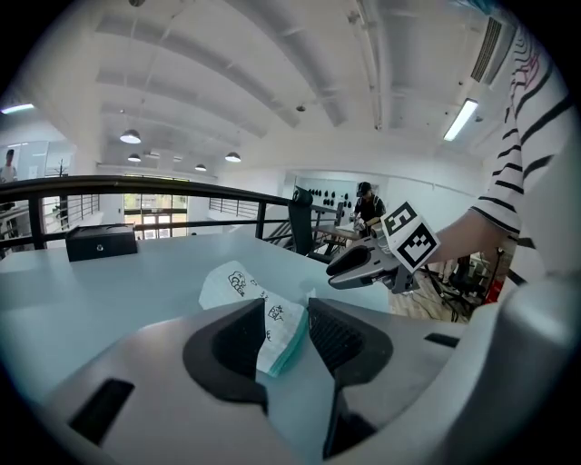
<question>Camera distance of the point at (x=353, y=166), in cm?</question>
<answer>The range from the camera to the point at (x=353, y=166) is 376.8 centimeters.</answer>
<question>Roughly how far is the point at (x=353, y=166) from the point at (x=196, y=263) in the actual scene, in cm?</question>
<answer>The distance of the point at (x=353, y=166) from the point at (x=196, y=263) is about 459.9 centimeters.</answer>
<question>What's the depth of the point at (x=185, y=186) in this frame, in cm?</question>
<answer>From where the picture was taken, the point at (x=185, y=186) is about 57.8 centimeters away.</answer>
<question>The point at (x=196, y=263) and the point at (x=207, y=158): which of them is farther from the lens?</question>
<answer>Of the point at (x=196, y=263) and the point at (x=207, y=158), the one with the larger depth is the point at (x=207, y=158).</answer>
